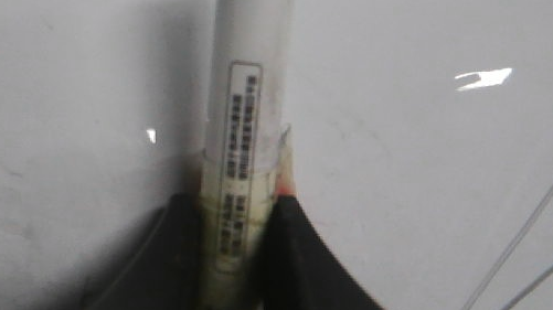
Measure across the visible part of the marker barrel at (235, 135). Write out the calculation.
True span ≈ 1.5 cm
Opposite edges: (205, 133), (280, 139)
Span in the image = √((280 − 205)² + (139 − 133)²) = 75 px
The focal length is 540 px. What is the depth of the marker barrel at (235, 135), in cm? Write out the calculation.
Distance from the camera = focal length × true span / span in the image = 540 × 1.5 / 75 = 10.8 cm
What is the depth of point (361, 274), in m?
0.149
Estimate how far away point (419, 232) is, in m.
0.155
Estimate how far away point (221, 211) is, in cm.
10.5
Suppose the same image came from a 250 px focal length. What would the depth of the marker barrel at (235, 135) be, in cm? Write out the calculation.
Distance from the camera = focal length × true span / span in the image = 250 × 1.5 / 75 = 5.0 cm
